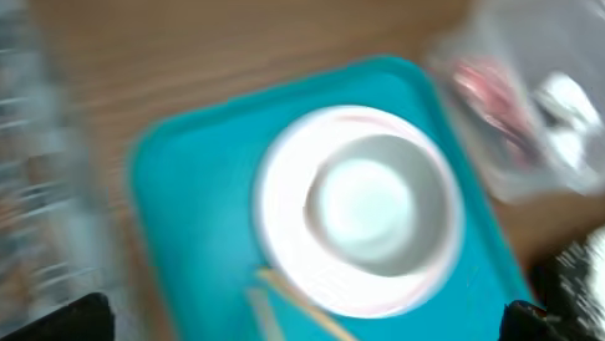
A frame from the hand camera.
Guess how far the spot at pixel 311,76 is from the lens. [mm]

380 mm

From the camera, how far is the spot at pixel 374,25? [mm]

430 mm

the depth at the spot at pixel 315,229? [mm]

357 mm

